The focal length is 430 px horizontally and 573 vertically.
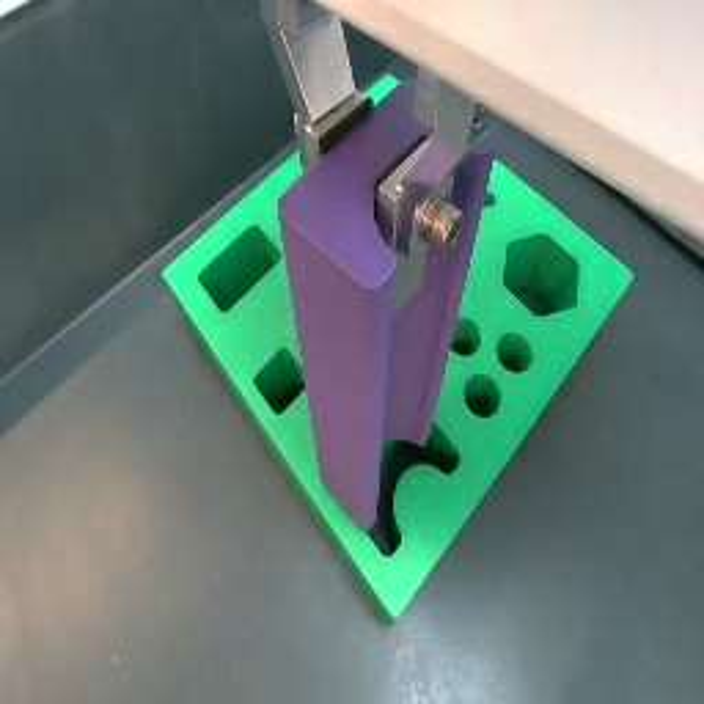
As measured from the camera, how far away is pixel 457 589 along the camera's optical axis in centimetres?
26.2

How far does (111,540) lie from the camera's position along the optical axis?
0.282 metres

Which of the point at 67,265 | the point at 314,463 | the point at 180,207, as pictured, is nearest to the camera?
the point at 314,463

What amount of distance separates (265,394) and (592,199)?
1.004 ft

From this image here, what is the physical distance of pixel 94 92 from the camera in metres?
0.298

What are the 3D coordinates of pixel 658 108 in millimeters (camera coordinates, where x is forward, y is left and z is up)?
(59, -43, 25)

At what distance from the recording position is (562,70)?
65 millimetres

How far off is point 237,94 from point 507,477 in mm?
313

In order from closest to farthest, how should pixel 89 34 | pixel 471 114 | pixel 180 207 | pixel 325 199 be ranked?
pixel 471 114, pixel 325 199, pixel 89 34, pixel 180 207

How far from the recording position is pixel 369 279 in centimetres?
10.6

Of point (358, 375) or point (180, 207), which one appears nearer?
point (358, 375)

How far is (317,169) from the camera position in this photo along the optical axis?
121 mm

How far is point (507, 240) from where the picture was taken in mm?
296

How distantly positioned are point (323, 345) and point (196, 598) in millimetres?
192

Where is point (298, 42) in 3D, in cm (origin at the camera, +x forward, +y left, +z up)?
(11.3, 1.2, 6.2)

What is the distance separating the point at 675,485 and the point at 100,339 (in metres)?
0.423

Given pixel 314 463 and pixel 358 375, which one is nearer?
pixel 358 375

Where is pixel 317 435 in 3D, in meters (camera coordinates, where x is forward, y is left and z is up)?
(0.193, 0.012, -0.028)

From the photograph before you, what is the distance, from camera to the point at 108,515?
0.288 metres

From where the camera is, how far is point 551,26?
6.5 cm

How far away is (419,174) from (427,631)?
218mm

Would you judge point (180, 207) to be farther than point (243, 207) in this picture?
Yes

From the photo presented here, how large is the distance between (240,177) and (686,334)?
0.378 meters
